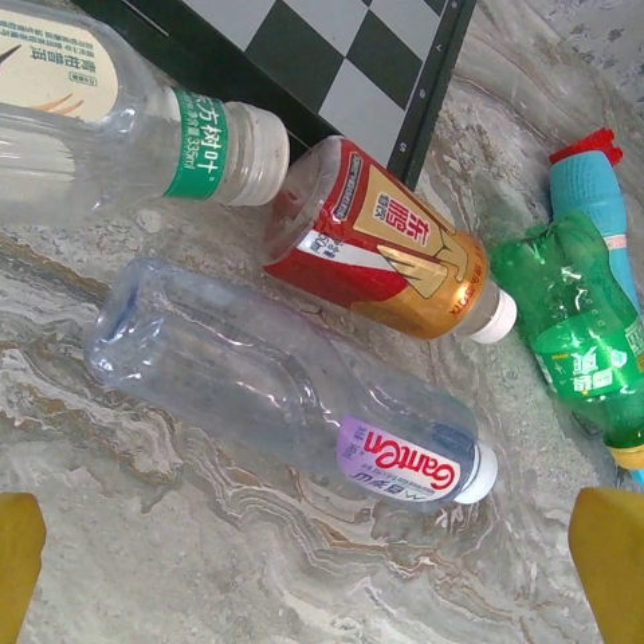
Operator: How far is the white cap near <485, 472> from the end of the gripper fingers? Roughly is fine. Don't use digits.
Robot: seventeen centimetres
Operator: fingertips to the green label near <204, 137>, forward component along the tool axis only? Roughly is fine. Don't use digits.
Robot: thirteen centimetres
Operator: To aim the TCP right at the red cap near <589, 144>, is that up or down in the image?
Robot: up
Operator: Robot, how far are your fingertips from the purple label near <387, 463>? Roughly is fine. Don't use digits.
Robot: eleven centimetres
Operator: lateral offset of the green label near <204, 137> from the end effector's fingertips. Roughly is fine. Don't use digits.
Robot: four centimetres left
Operator: What direction, left or right, puts the gripper in line with the red cap near <589, 144>?
Robot: right
Operator: If the hand keeps moving straight where it points, how far until the fingertips are level with the red cap near <589, 144>? Roughly is fine. Don't use digits.
Robot: thirty-five centimetres
